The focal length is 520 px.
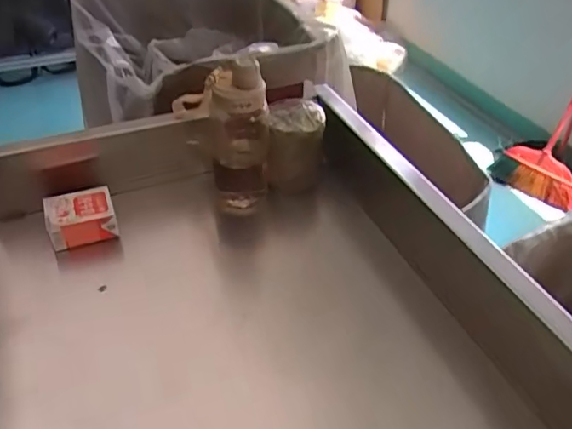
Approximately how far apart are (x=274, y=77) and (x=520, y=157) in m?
1.588

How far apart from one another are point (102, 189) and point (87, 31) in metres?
0.590

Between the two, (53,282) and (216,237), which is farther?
(216,237)

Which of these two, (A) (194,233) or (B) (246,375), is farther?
(A) (194,233)

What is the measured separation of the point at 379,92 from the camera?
1600 mm

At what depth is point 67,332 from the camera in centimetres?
60.9

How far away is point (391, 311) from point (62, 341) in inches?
14.90

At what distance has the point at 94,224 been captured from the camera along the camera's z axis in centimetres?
69.3

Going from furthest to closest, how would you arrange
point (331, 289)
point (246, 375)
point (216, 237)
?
point (216, 237) → point (331, 289) → point (246, 375)

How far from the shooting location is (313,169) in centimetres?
80.1

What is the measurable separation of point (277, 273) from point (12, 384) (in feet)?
1.073

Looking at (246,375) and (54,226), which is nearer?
(246,375)

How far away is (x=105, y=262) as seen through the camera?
2.389 ft

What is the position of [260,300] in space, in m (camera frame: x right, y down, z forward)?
(-0.032, 0.108, 0.662)

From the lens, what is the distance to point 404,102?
154.4cm

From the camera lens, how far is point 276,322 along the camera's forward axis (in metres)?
0.631

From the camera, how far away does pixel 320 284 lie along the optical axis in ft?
2.164

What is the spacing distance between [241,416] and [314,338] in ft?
0.398

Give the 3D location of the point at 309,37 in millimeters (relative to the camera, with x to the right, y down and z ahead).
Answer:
(45, -341, 1005)

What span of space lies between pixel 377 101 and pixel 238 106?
3.333 feet

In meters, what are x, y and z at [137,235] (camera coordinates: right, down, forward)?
(-0.215, 0.030, 0.755)

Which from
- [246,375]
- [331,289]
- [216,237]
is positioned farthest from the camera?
[216,237]

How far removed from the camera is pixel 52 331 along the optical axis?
0.610 meters
